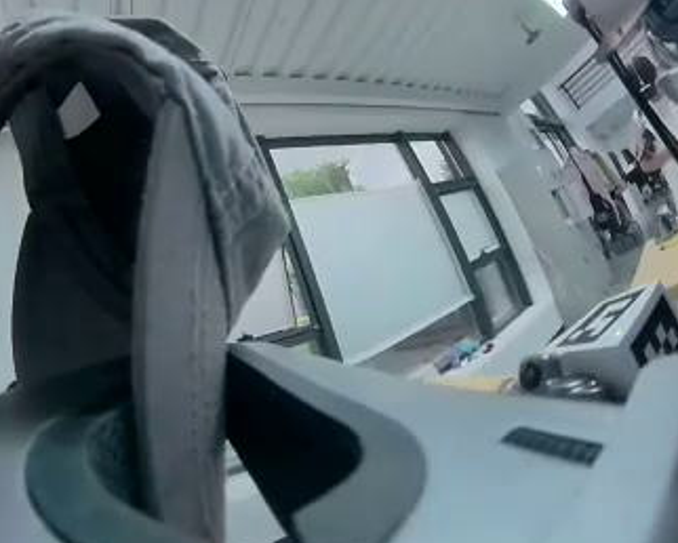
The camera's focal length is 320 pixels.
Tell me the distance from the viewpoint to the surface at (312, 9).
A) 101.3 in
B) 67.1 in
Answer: B) 67.1 in
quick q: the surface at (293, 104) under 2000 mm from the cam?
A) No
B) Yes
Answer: A) No
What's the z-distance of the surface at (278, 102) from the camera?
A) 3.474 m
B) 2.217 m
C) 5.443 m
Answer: B) 2.217 m
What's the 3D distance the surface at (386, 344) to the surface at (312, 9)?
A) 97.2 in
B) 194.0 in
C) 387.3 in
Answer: A) 97.2 in
